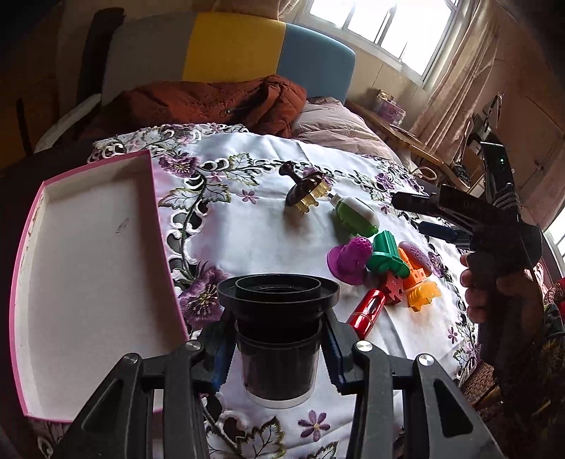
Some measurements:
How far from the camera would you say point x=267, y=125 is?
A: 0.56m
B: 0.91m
A
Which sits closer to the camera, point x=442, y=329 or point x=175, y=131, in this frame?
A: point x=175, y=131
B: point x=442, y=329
B
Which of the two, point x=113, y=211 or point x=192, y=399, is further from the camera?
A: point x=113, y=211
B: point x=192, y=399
A
